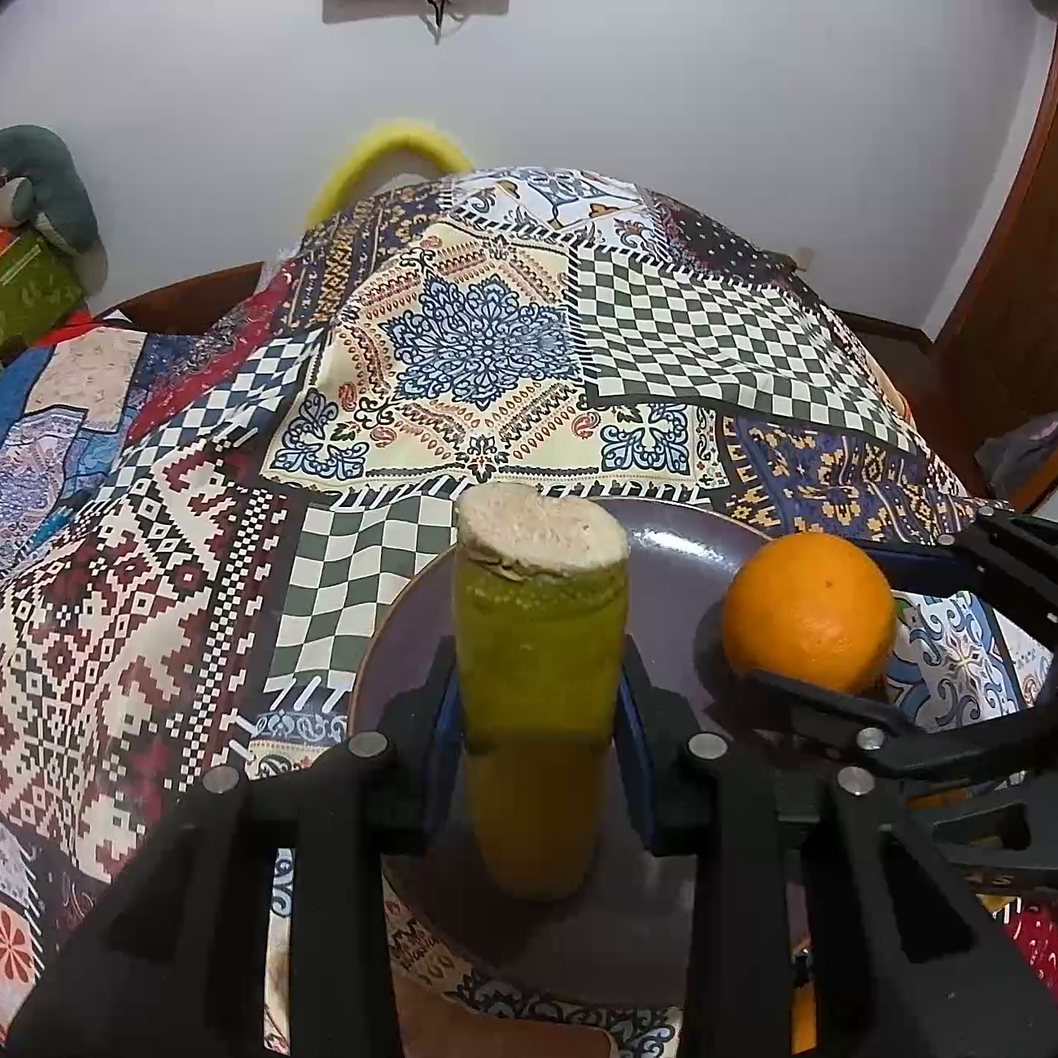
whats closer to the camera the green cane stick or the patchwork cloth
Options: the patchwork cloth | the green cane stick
the green cane stick
